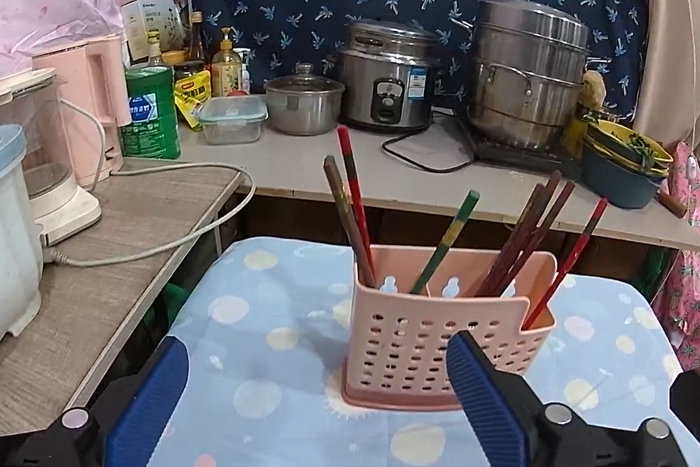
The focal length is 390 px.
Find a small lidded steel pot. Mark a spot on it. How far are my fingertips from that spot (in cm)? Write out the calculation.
Where the fingertips would meet: at (313, 331), depth ≈ 13.1 cm
Small lidded steel pot: at (304, 102), depth ≈ 81.8 cm
Forward = object depth − fingertip depth = 81.8 − 13.1 = 68.7 cm
Right of the fingertips ≈ -2.1 cm
Down from the fingertips ≈ -31.5 cm
Distance = √(forward² + right² + down²) = √(68.7² + (-2.1)² + (-31.5)²) = 75.6 cm
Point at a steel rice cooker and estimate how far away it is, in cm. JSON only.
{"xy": [389, 73], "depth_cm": 80.0}
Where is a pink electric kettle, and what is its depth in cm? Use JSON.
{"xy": [93, 99], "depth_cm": 52.5}
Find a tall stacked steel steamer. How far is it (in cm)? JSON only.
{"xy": [527, 73], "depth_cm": 65.1}
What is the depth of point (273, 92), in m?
0.809
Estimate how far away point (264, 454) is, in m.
0.294
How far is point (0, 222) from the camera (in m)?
0.246
